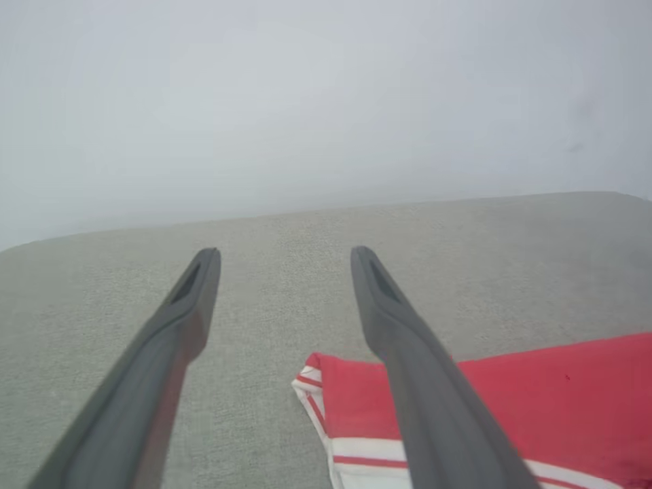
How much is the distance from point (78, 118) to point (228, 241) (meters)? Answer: about 0.371 m
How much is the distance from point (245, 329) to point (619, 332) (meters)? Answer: about 0.341 m
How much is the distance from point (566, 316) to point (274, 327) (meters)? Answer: about 0.276 m
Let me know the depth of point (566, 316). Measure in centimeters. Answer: about 33.0 cm
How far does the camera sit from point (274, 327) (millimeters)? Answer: about 298 mm
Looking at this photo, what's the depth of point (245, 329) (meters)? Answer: about 0.294 m
